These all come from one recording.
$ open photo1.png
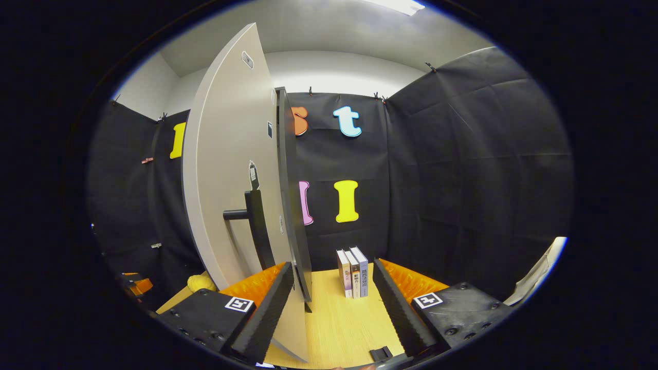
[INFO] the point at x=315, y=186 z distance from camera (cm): 95.6
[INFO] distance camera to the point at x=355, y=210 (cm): 100.8
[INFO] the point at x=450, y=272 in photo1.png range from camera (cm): 55.1
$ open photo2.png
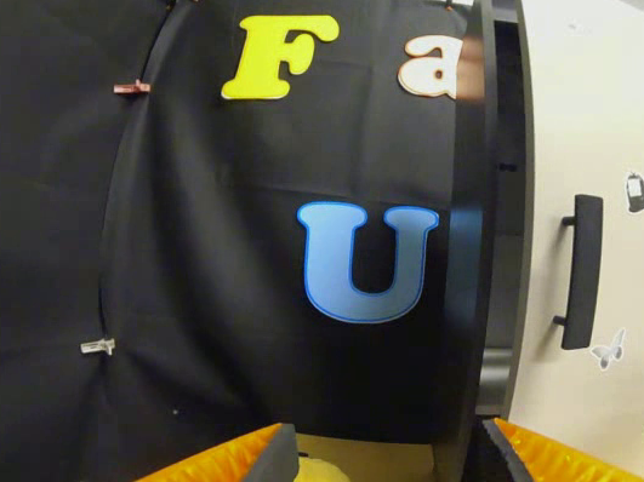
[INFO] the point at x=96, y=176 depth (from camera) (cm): 82.6
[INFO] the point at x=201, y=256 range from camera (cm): 91.4
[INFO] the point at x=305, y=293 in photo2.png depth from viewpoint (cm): 90.2
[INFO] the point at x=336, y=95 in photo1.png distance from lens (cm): 100.1
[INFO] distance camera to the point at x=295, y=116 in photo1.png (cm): 91.8
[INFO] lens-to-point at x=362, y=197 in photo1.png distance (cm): 101.6
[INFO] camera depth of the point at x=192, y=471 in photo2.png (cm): 10.3
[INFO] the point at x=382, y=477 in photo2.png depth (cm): 68.0
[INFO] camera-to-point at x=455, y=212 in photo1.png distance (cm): 58.6
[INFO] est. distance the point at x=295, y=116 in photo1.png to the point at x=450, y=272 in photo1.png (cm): 131.0
